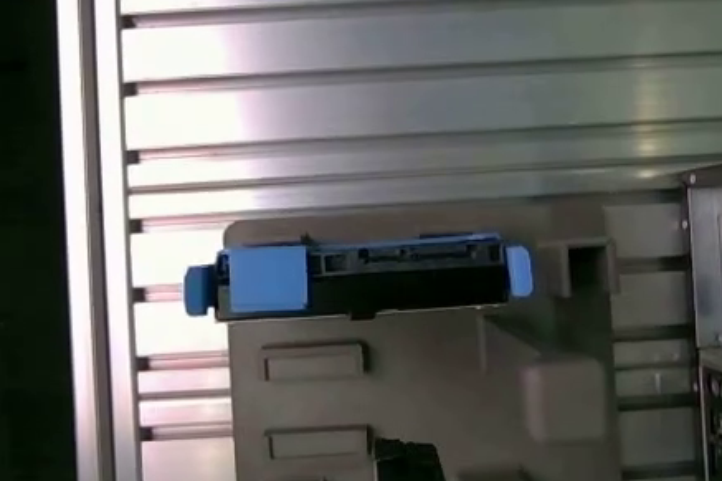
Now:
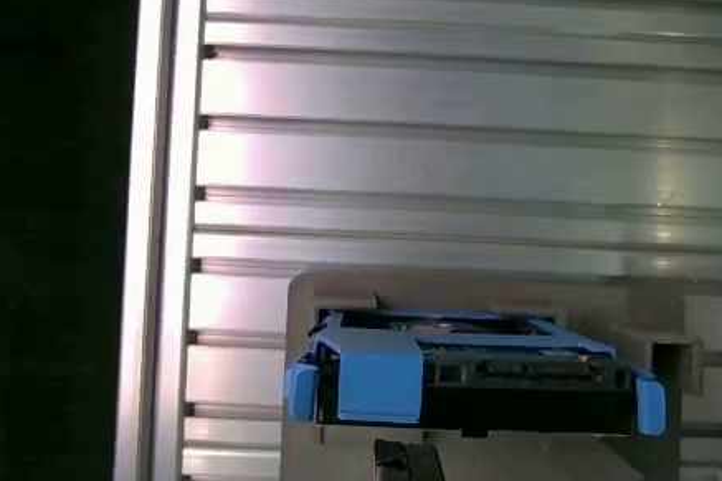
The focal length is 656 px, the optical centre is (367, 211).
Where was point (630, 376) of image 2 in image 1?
[502, 248]
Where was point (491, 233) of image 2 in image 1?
[414, 167]
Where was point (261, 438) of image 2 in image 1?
[212, 385]
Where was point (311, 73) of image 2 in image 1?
[227, 32]
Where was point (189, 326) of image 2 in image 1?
[133, 284]
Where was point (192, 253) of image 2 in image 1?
[129, 215]
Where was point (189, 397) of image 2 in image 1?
[140, 352]
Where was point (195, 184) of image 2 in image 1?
[126, 149]
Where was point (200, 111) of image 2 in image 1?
[124, 79]
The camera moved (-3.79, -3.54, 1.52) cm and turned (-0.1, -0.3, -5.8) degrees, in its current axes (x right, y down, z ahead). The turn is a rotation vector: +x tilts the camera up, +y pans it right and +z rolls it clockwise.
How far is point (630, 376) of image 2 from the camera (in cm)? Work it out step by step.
In image 1: (502, 248)
Lens distortion: small
Corrected for the turn = (502, 248) rotated by (0.1, 0.3, 5.8) degrees = (501, 261)
Shift in x = 501 − 630 = -129 px
Pixels from centre = 501 − 367 = 134 px
Depth = (focal length × move right − pixels from centre × move ahead) ÷ shift = (656 × (-3.79) − 134 × 1.52) ÷ (-129) = (-2486.24 − 203.68) ÷ (-129) = -2689.92 ÷ (-129) = 20.9 cm
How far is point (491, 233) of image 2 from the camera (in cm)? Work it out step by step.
In image 1: (414, 167)
Lens distortion: small
Corrected for the turn = (414, 167) rotated by (0.1, 0.3, 5.8) degrees = (422, 171)
Shift in x = 422 − 491 = -69 px
Pixels from centre = 422 − 367 = 55 px
Depth = (focal length × move right − pixels from centre × move ahead) ÷ shift = (656 × (-3.79) − 55 × 1.52) ÷ (-69) = (-2486.24 − 83.6) ÷ (-69) = -2569.84 ÷ (-69) = 37.2 cm
